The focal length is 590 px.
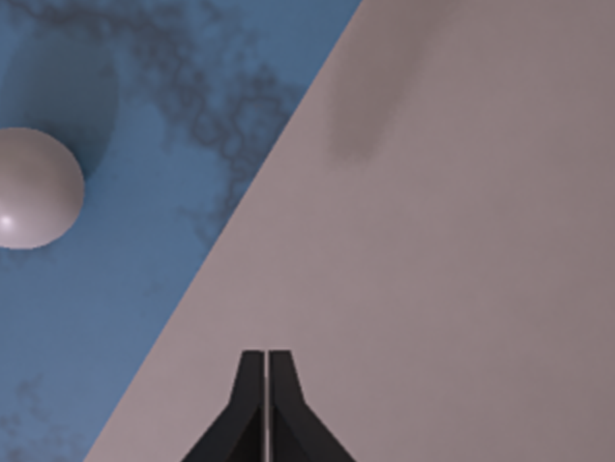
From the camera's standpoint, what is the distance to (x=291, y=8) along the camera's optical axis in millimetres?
196

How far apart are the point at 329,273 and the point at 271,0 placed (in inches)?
3.75

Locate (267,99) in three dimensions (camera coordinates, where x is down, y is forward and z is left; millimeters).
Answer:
(-45, 201, 14)

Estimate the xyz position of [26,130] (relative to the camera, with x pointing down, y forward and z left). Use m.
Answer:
(-0.030, 0.175, 0.085)

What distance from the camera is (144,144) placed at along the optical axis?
0.200m

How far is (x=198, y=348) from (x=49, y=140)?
0.090 meters

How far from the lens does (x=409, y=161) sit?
20.9 centimetres

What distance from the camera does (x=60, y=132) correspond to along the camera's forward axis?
0.647 ft

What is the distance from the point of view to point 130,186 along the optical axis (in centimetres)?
20.3

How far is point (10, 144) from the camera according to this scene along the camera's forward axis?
167mm

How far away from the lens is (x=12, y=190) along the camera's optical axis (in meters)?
0.164

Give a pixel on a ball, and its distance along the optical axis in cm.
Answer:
(18, 188), 16.4 cm

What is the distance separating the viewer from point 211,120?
0.658 ft

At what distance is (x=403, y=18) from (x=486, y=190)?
6.6 cm
